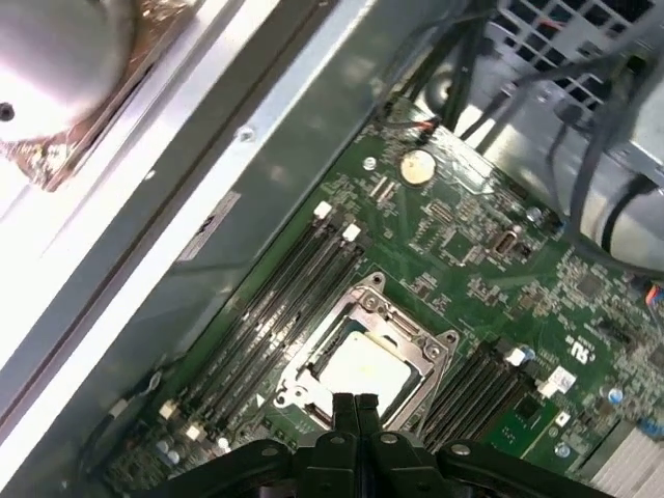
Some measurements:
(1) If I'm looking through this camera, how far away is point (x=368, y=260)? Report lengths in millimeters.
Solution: 247
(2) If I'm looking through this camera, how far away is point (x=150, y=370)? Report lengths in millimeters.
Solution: 227
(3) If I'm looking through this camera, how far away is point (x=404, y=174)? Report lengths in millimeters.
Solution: 240
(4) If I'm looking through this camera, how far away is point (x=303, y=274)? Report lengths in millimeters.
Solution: 247
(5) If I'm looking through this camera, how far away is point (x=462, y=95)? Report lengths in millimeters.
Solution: 250
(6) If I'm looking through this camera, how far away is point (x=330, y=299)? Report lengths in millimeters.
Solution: 247
